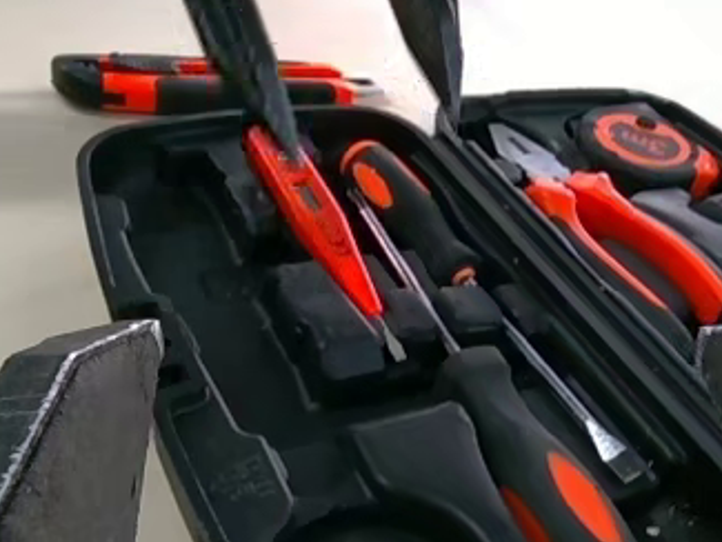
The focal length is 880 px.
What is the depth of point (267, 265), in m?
0.311
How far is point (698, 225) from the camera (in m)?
0.336
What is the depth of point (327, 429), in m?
0.257
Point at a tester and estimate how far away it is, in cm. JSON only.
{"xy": [305, 207], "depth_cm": 29.9}
